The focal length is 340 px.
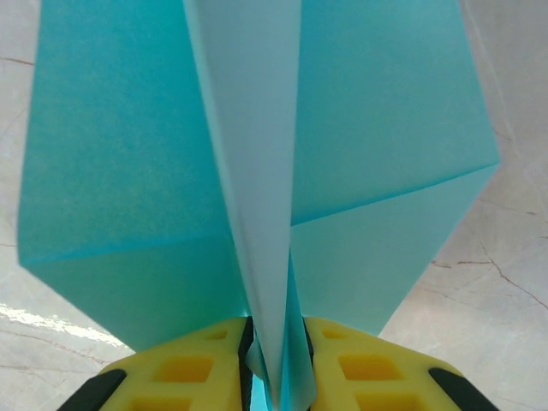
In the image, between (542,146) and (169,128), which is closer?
(169,128)

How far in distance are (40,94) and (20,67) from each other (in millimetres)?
27

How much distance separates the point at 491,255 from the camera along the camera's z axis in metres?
0.10

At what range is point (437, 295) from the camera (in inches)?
4.06

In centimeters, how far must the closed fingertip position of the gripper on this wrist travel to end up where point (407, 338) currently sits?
4.7

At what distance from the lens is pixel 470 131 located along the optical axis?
7.6 centimetres

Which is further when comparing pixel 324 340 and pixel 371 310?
pixel 371 310

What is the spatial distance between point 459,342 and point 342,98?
0.09m

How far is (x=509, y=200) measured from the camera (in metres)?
0.09

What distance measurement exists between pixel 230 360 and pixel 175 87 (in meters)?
0.06

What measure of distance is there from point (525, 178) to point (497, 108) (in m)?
0.02

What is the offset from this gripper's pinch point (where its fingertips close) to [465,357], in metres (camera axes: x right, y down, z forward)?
(0.064, 0.015, 0.019)

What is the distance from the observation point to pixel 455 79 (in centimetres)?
7.5

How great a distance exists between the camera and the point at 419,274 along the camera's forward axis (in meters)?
0.10

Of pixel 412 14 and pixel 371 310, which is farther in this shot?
pixel 371 310

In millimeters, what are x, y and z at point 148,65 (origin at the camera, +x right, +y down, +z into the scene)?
(-24, -28, 67)

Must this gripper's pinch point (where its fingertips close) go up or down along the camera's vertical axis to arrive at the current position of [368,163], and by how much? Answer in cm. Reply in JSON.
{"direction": "up", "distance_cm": 4.4}

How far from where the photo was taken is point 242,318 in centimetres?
8.7

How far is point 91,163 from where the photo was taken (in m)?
0.06

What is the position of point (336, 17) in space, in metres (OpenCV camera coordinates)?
(0.014, -0.040, 0.071)

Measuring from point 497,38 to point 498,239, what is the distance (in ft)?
0.17

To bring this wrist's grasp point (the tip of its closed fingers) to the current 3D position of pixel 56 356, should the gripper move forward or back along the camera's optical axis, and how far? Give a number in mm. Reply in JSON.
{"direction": "forward", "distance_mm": 21}

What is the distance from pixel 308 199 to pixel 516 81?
0.200 feet

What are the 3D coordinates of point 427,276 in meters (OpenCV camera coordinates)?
(0.047, 0.021, 0.101)

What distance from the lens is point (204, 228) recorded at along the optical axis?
0.07 meters
